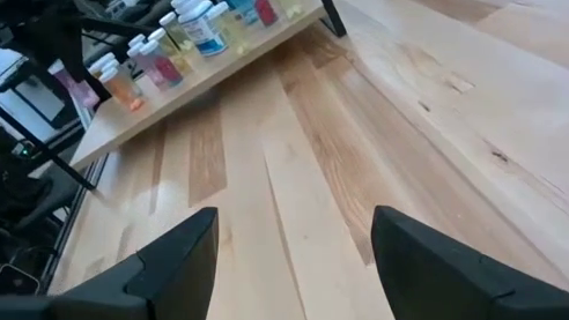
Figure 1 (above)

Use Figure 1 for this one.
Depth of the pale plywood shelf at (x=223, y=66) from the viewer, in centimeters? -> 46.0 cm
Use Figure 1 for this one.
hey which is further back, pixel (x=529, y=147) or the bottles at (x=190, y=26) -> the bottles at (x=190, y=26)
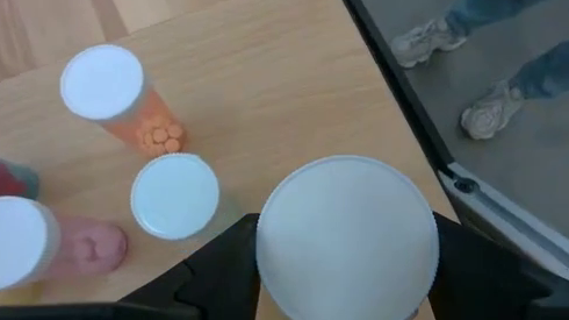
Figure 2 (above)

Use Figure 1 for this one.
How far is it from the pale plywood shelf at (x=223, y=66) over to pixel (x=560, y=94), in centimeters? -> 33.9 cm
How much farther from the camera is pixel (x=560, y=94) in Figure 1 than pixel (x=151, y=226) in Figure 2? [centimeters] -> 13.7 cm
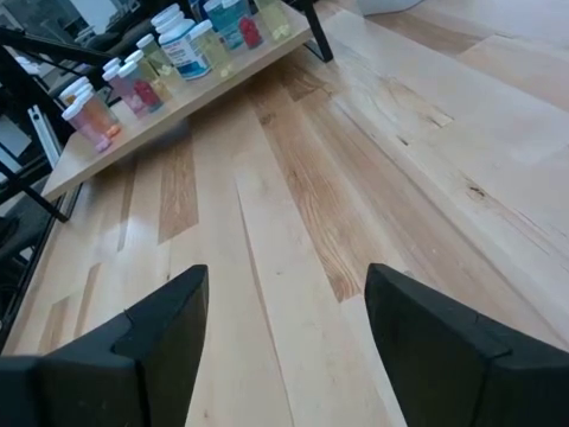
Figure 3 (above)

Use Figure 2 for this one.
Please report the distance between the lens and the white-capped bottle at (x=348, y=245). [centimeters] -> 8.6 cm
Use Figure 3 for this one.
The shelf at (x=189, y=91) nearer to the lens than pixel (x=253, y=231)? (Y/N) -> N
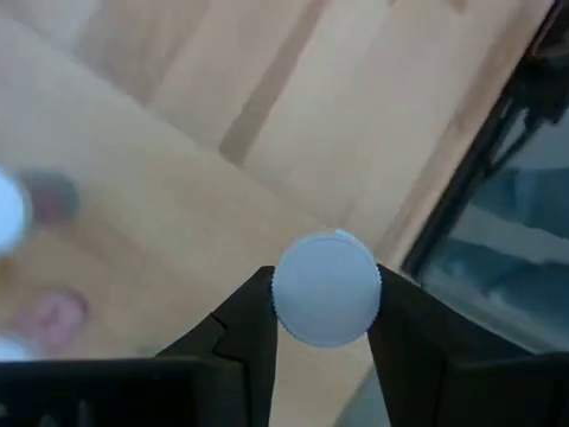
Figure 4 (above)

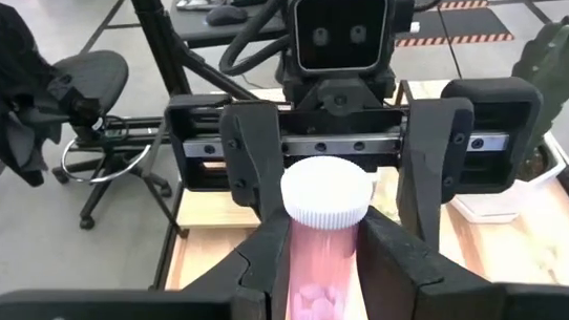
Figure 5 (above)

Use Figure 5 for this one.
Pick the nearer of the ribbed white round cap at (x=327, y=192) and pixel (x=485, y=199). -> the ribbed white round cap at (x=327, y=192)
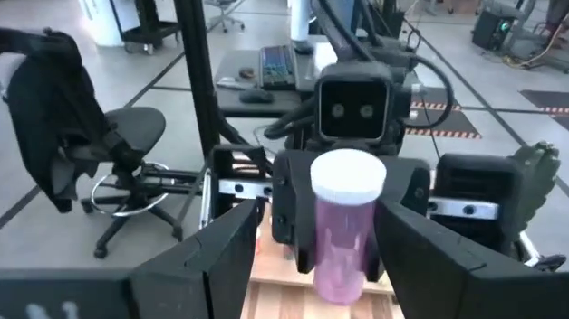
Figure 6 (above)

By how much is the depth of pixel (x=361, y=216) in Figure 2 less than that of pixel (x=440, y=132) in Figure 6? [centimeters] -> 249.7 cm
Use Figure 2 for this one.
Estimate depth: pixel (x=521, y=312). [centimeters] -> 5.9 cm
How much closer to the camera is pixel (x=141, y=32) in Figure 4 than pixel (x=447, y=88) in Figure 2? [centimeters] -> 92.3 cm
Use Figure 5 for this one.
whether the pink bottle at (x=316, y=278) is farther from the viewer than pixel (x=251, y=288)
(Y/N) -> Y
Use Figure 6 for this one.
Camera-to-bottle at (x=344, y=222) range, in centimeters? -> 9.9 cm
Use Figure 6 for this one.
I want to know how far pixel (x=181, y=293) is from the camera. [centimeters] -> 5.1 cm
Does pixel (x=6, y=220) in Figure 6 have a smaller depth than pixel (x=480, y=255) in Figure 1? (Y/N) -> N
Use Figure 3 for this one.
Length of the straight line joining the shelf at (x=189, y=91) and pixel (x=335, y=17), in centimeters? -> 23.8 cm
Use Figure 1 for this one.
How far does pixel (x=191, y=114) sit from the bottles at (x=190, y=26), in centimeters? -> 11.8 cm
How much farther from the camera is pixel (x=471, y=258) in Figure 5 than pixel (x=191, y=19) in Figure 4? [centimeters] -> 34.2 cm
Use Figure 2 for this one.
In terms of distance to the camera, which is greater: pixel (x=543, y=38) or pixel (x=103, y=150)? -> pixel (x=543, y=38)
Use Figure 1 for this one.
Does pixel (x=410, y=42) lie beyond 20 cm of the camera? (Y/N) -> Y
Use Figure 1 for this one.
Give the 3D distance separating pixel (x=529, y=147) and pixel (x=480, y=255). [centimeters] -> 18.8 cm
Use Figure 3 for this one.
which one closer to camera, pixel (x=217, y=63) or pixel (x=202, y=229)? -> pixel (x=202, y=229)
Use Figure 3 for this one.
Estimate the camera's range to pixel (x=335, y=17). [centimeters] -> 54.5 cm
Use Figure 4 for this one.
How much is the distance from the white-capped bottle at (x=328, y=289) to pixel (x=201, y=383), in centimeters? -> 5.4 cm
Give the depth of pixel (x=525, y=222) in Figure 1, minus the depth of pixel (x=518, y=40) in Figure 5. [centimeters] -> -221.5 cm
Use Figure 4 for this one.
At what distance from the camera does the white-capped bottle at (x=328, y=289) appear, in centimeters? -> 8.9 cm
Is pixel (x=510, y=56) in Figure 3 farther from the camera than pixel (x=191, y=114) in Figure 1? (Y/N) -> N
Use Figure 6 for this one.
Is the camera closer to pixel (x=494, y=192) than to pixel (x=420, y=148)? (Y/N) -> Y
